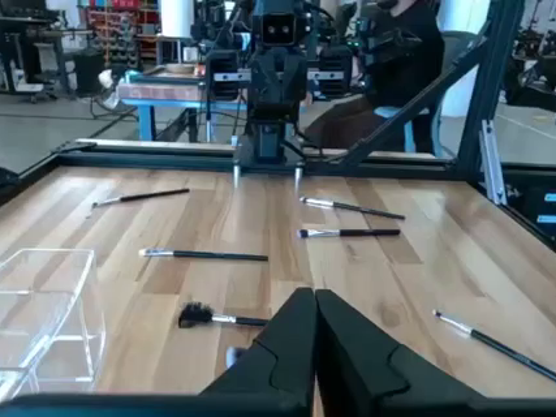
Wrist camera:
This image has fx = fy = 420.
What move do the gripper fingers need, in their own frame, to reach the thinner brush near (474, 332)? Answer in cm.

right 15.9 cm, down 14.9 cm and forward 22.4 cm

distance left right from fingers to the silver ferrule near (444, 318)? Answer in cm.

right 14.0 cm

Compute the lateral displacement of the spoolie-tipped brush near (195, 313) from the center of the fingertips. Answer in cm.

left 8.7 cm

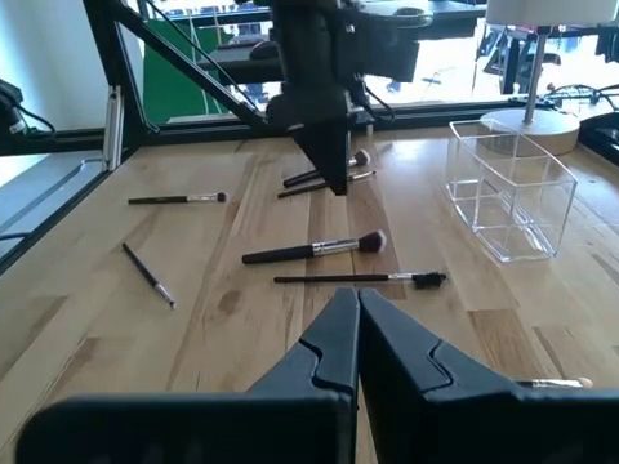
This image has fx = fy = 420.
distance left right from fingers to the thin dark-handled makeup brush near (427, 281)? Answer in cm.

right 8.1 cm

